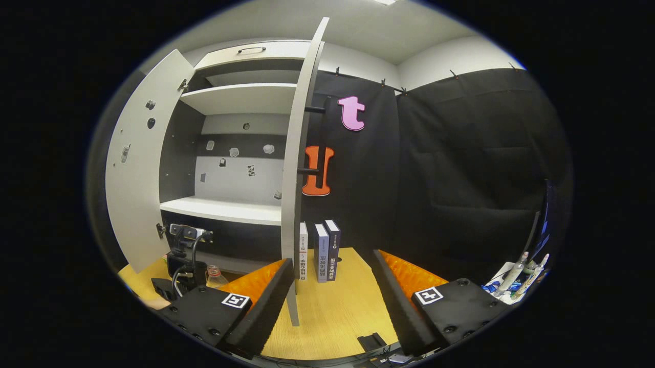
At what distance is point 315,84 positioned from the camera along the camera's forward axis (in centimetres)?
84.2

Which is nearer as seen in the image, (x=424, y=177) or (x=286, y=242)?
(x=286, y=242)

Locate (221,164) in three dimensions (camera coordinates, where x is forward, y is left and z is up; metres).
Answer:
(0.654, 0.511, 0.129)

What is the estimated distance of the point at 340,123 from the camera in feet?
3.02

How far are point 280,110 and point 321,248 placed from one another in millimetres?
705

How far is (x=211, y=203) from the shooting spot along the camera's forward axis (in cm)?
53.2

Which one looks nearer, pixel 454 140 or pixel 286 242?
pixel 286 242

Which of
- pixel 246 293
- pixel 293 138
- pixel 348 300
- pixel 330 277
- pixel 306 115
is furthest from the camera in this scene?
pixel 330 277

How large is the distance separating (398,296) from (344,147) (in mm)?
942

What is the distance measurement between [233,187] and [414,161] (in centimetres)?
104.0

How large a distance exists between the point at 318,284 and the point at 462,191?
867mm

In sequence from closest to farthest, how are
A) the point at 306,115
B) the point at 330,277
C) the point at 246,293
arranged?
1. the point at 246,293
2. the point at 306,115
3. the point at 330,277

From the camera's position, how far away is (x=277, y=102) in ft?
1.88

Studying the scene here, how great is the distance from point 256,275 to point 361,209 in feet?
3.07

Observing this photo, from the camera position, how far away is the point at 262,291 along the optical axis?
7.9 centimetres

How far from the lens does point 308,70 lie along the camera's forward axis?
0.558ft

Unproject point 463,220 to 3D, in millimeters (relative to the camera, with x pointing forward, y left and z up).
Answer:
(607, -701, -187)

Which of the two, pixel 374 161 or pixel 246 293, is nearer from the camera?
pixel 246 293

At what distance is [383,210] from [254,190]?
785mm

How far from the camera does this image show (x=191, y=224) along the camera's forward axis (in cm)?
58.9

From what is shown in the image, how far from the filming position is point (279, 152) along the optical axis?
728mm

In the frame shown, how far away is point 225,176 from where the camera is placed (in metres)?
0.67

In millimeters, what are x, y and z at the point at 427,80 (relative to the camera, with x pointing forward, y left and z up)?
(792, -759, 934)
